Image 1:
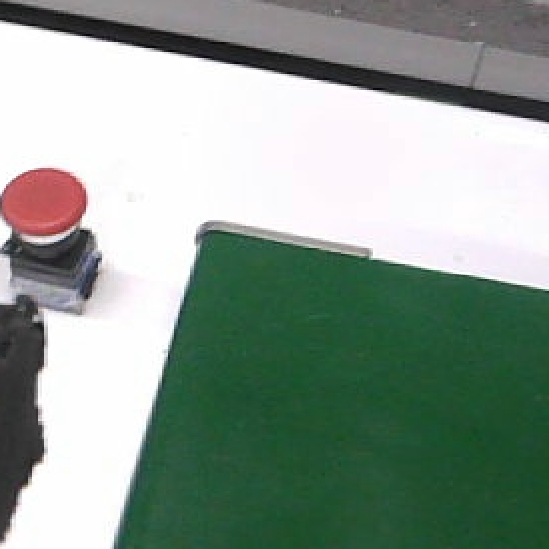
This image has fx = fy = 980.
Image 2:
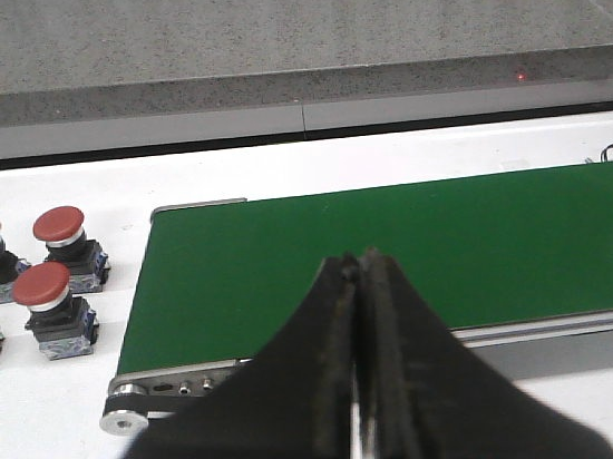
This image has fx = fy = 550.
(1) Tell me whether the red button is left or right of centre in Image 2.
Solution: Left
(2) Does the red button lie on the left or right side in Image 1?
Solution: Left
